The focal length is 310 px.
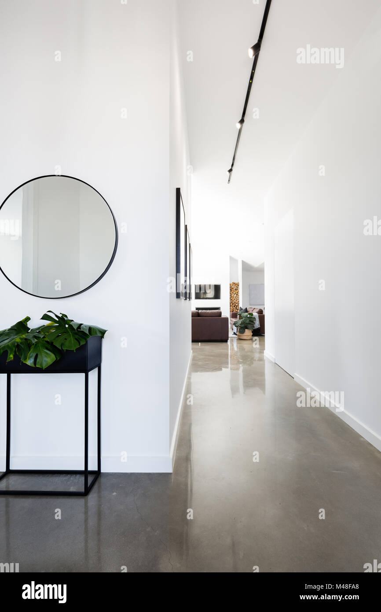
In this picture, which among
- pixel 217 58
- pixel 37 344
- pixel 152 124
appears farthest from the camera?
pixel 217 58

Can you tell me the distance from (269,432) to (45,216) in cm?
222

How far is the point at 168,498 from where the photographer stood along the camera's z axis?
1.61m

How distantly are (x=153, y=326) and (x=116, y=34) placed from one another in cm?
179

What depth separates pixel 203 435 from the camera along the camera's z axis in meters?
2.42

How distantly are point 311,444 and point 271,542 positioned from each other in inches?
43.8

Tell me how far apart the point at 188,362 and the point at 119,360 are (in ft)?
10.2

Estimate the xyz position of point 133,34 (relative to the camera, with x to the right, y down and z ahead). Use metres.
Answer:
(-0.35, -1.65, 1.91)

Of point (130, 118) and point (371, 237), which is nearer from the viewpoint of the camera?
point (130, 118)

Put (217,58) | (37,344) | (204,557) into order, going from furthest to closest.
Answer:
1. (217,58)
2. (37,344)
3. (204,557)

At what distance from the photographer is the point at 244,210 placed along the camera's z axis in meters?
7.23

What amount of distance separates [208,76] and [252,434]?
330 cm

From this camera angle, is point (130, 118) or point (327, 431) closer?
point (130, 118)

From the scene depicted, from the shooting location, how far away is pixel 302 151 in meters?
3.87

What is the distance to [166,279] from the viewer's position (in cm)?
192

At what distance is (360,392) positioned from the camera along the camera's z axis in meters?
2.46

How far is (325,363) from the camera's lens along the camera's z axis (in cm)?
312

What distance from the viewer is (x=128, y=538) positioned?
4.34ft

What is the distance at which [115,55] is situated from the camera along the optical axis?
192 centimetres

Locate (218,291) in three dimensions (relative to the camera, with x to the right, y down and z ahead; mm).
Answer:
(1076, -559, 11945)

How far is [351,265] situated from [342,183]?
0.75 meters

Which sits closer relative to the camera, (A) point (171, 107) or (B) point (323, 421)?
(A) point (171, 107)

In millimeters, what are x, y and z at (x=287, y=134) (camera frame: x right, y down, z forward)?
(1204, -2141, 3926)
